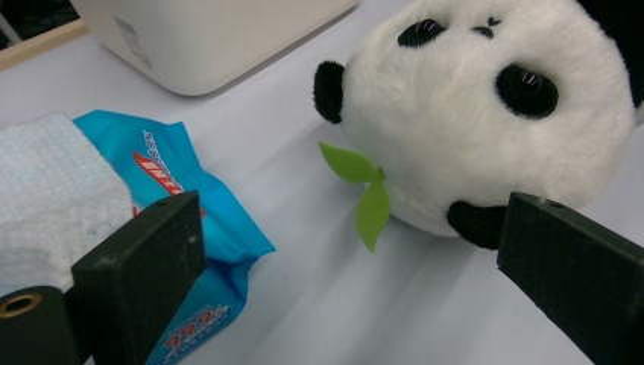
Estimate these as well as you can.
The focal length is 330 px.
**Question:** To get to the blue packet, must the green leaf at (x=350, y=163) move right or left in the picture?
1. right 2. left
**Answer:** 2

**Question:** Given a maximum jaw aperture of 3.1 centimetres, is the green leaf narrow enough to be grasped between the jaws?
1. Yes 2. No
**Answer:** 1

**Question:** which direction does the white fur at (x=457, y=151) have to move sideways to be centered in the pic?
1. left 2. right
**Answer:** 1

